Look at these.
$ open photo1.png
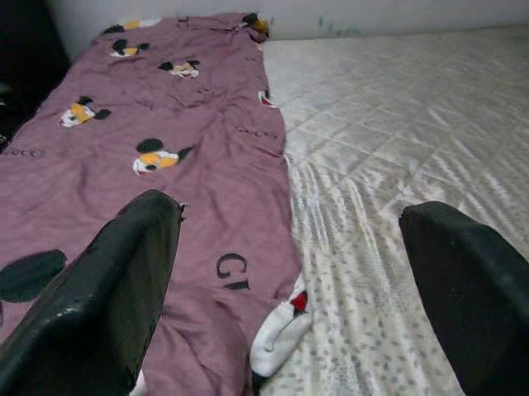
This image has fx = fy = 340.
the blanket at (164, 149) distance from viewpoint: 72.6 cm
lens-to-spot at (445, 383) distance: 37.4 cm
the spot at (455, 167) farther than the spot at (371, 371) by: 28.1 cm
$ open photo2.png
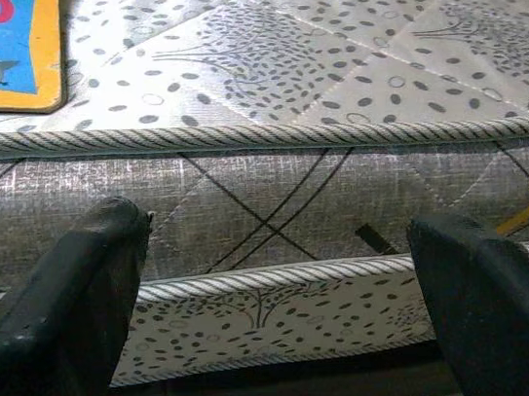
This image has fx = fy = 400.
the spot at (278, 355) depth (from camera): 29.7 cm
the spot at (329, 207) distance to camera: 19.1 cm
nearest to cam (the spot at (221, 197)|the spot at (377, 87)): the spot at (221, 197)
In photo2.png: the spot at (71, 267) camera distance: 6.2 cm
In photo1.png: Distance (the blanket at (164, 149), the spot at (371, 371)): 56.6 cm
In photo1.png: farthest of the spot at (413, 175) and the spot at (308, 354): the spot at (413, 175)
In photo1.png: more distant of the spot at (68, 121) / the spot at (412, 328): the spot at (68, 121)
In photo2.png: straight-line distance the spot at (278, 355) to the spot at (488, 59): 24.2 cm
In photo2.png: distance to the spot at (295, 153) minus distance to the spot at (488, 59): -6.5 cm
